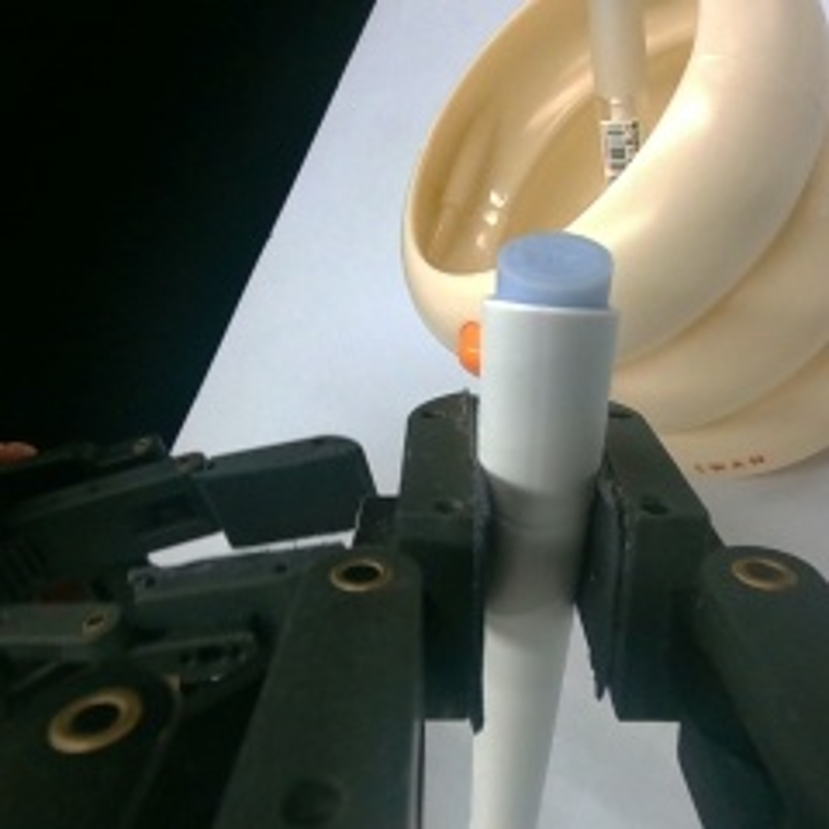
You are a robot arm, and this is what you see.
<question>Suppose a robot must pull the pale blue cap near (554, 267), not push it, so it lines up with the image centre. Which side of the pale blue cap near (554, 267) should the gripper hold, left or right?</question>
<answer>left</answer>
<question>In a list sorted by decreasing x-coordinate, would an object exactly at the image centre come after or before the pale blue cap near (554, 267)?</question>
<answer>after</answer>
